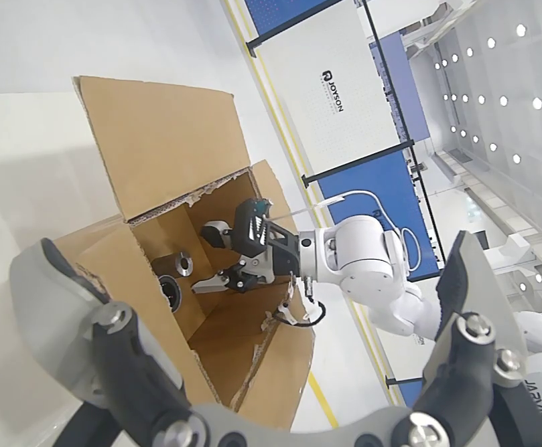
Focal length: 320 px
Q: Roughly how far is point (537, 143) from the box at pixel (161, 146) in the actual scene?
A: 784.7 cm
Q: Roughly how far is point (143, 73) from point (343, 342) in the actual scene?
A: 281.2 cm
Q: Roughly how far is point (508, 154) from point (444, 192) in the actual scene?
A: 168.4 cm
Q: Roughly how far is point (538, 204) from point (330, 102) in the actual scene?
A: 608.6 cm
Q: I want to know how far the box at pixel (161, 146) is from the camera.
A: 32.9 cm
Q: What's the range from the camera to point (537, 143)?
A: 578.2 cm
